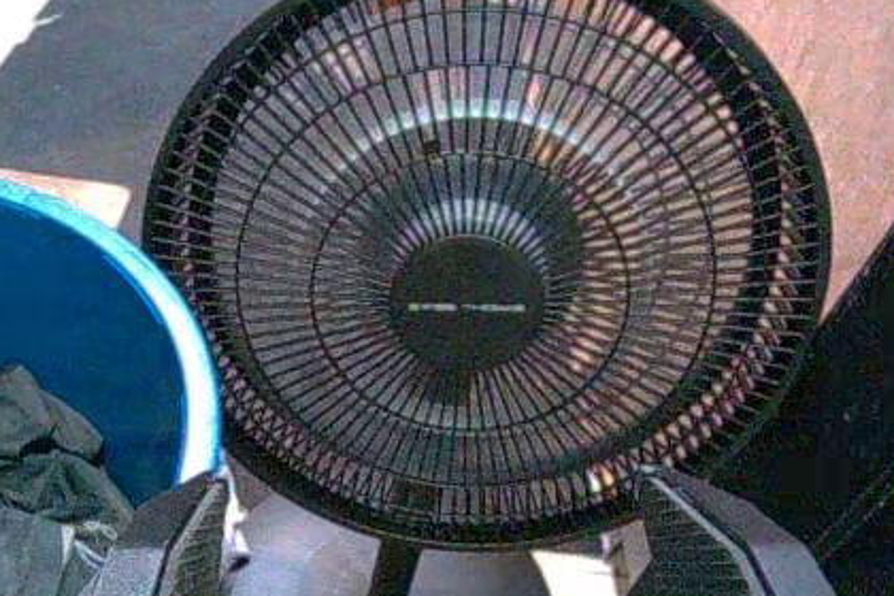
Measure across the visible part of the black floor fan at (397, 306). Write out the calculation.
Real size: about 31.4 cm
Opposite edges: (169, 132), (629, 483)
Size in the image = sqrt((629 - 169)^2 + (483 - 132)^2) = 579 px
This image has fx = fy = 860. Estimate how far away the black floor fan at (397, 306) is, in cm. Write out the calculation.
Distance = focal length * real size / size in the image = 860 * 31.4 / 579 = 46.6 cm
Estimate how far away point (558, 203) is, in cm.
41.7
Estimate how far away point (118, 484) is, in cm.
45.7
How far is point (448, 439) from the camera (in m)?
0.491
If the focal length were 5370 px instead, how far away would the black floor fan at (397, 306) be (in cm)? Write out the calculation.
Distance = focal length * real size / size in the image = 5370 * 31.4 / 579 = 291.2 cm
